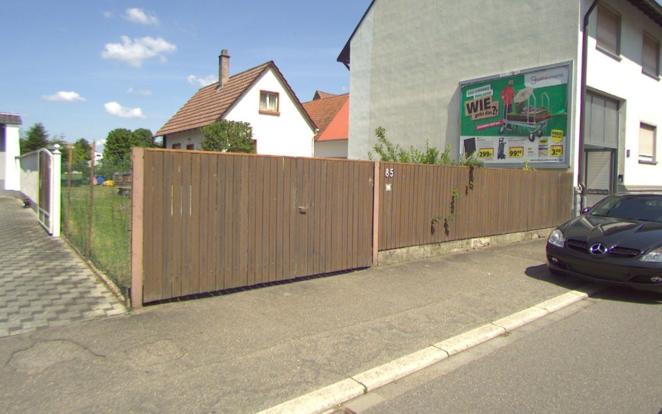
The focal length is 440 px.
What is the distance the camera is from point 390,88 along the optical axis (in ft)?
58.3

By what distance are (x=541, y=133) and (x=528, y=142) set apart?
0.47m

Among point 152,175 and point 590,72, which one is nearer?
point 152,175

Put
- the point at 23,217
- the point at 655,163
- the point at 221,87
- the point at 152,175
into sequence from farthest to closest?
the point at 221,87
the point at 655,163
the point at 23,217
the point at 152,175

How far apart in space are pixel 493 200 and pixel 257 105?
1367cm

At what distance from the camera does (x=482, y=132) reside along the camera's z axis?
47.0ft

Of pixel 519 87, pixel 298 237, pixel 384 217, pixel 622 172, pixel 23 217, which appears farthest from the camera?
pixel 622 172

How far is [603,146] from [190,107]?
20.2 m

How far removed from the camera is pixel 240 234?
17.8 ft

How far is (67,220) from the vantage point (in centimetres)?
867

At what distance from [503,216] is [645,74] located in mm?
10465

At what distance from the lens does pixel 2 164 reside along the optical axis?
22.3 meters

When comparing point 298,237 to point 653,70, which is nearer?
point 298,237

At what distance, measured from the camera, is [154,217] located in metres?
4.73

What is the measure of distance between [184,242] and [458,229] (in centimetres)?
535

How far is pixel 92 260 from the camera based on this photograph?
21.7ft

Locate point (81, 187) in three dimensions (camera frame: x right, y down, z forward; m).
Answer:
(-4.27, -0.33, 7.54)

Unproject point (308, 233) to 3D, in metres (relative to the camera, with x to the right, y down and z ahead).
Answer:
(-0.32, 0.35, 6.14)

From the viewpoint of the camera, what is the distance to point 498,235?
945 centimetres

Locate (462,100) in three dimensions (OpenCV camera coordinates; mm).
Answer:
(4459, -3491, 14906)

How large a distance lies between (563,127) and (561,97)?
81 centimetres

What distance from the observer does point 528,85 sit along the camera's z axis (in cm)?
1298

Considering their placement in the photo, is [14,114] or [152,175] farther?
[14,114]
